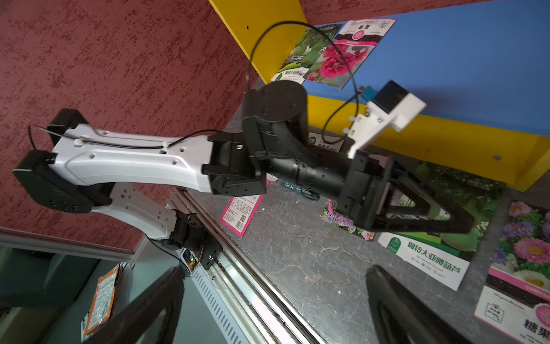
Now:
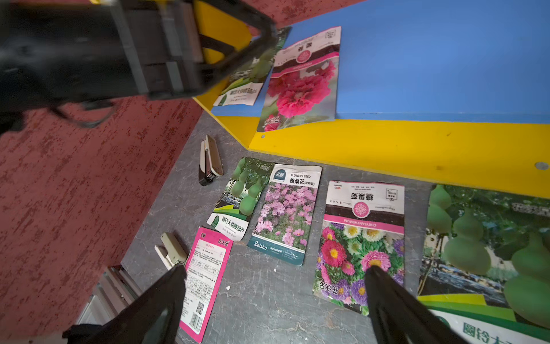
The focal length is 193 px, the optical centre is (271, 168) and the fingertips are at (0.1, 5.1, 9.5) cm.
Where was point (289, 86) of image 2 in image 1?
[336, 55]
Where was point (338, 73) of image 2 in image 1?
[364, 60]
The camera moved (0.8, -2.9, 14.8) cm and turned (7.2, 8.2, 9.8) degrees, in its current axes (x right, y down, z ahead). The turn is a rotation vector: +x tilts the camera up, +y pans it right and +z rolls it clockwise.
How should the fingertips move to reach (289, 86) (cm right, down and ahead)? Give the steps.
Same point in image 1: (336, 55)
Lens distortion: small, but non-square pixels can throw off triangulation
Estimated depth ≈ 29.2 cm
Right of the camera ≈ 2.8 cm
Down from the camera ≈ -11.5 cm
Offset = (right, down, depth) − fingertips = (2.8, -11.5, 29.2) − (0.1, 5.1, 9.5) = (2.7, -16.6, 19.7) cm
If I closed now, would that point be between the fingertips? no
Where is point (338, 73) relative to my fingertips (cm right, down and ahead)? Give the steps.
Same point in image 1: (364, 60)
Lens distortion: small, but non-square pixels can throw off triangulation
Estimated depth ≈ 25.8 cm
Right of the camera ≈ 9.0 cm
Down from the camera ≈ -11.8 cm
Offset = (right, down, depth) − fingertips = (9.0, -11.8, 25.8) − (0.1, 5.1, 9.5) = (8.9, -16.9, 16.3) cm
If I closed now, would that point be between the fingertips? no
